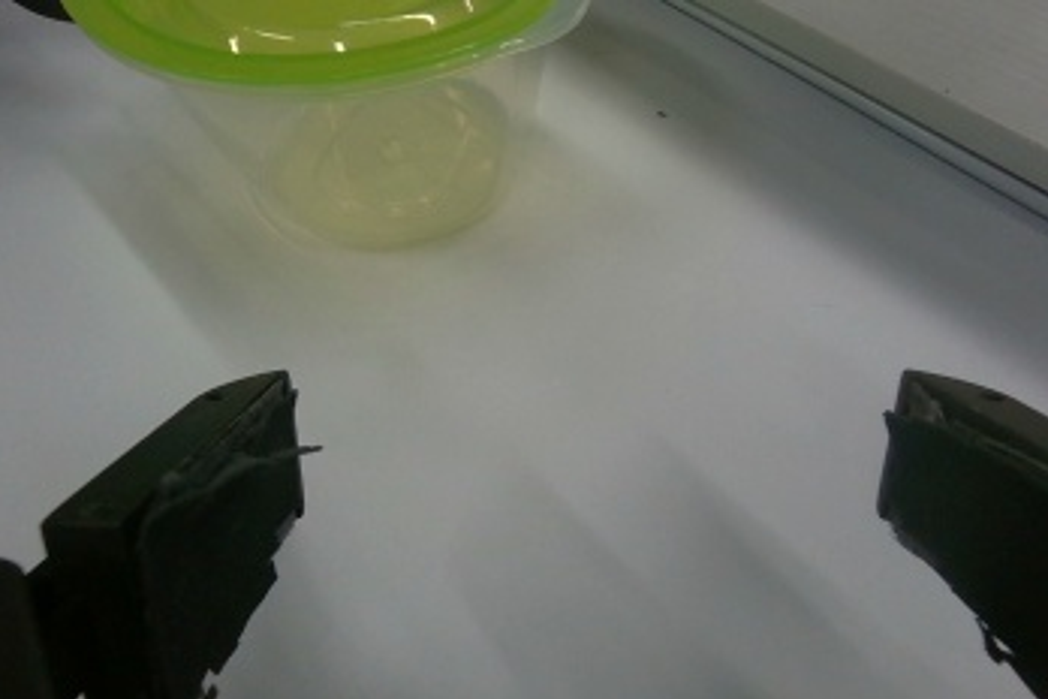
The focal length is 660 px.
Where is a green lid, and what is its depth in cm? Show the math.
Position in the image: (230, 40)
Edge pixels: (100, 43), (510, 43)
Apparent size = 510 - 100 = 410 px
Physical size ~ 7.3 cm
Distance = focal length * physical size / apparent size = 660 * 7.3 / 410 = 11.8 cm
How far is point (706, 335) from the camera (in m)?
0.152
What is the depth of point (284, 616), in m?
0.124
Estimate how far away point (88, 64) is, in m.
0.211
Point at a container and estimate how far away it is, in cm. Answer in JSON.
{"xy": [365, 134], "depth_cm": 19.1}
